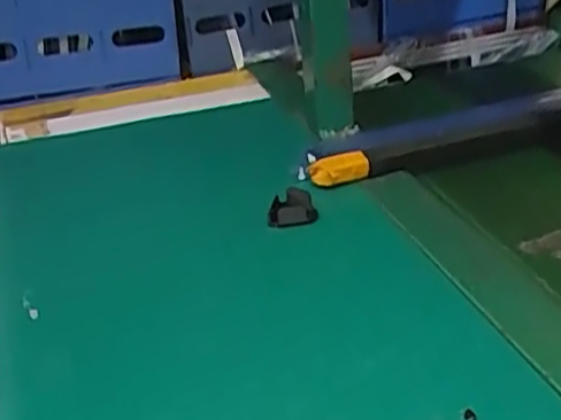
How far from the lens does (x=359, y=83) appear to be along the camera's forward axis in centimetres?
92.6

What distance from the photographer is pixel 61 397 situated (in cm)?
58.4

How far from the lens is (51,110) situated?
2.633 ft

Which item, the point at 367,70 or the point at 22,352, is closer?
the point at 22,352

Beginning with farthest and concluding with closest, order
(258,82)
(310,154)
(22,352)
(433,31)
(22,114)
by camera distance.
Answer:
(433,31) > (258,82) > (22,114) > (310,154) > (22,352)

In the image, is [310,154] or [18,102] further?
[18,102]

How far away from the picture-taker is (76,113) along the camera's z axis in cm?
80.6

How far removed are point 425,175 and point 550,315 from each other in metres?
0.227

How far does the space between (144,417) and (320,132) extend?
12.21 inches

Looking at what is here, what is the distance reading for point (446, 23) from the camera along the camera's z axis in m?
1.005

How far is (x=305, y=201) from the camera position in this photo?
600 mm

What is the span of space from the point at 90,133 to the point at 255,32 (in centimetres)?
25.7

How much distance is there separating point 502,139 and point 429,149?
74mm

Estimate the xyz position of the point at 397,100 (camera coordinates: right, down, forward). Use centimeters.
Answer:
(14.3, -13.4, 89.3)

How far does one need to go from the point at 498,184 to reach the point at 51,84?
570 mm

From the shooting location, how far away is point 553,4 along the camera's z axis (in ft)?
3.383

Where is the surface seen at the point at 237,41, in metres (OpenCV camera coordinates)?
(-0.053, -0.207, 0.902)

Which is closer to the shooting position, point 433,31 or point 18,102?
point 18,102

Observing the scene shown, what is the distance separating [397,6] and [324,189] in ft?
1.419

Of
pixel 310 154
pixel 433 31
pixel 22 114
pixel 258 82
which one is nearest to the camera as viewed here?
pixel 310 154

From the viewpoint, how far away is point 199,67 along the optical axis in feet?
3.042

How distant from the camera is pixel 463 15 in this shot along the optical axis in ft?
3.308

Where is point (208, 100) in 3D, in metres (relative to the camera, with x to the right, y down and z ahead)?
(-0.079, -0.120, 0.804)
